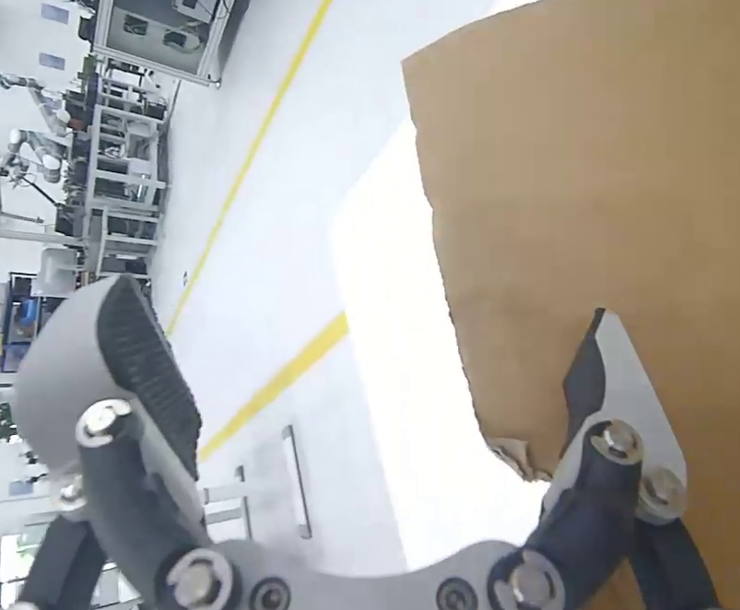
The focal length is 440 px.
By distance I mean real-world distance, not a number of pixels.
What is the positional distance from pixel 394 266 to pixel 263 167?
2.091 m

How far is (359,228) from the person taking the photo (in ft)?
1.963

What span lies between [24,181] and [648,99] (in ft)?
18.370

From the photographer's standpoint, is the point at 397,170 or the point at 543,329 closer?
the point at 543,329

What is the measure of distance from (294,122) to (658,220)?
2.215 meters

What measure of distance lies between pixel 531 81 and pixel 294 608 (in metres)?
0.160

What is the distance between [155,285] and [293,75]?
126.39 inches

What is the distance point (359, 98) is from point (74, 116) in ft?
13.872

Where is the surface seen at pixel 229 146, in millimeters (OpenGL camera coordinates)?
(-929, 1048, -2862)

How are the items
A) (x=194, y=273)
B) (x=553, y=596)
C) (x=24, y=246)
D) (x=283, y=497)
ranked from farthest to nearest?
(x=24, y=246) → (x=194, y=273) → (x=283, y=497) → (x=553, y=596)

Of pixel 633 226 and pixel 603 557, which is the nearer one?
pixel 603 557

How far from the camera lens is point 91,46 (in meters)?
2.847

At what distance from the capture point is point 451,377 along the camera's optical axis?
45.7 centimetres

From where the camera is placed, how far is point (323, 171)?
1.864 m

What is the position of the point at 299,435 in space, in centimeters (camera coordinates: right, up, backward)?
(-30.7, -57.3, -194.7)

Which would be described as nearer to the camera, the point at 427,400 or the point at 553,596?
the point at 553,596

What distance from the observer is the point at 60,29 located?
4697 mm

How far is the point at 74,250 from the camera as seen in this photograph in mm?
4620

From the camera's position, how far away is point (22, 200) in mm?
4527

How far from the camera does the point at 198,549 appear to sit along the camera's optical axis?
63 millimetres

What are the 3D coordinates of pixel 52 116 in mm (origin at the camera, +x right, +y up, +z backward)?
(-3237, 1917, -4264)

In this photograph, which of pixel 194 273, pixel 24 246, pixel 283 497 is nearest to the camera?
pixel 283 497

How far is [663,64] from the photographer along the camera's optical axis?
128 mm
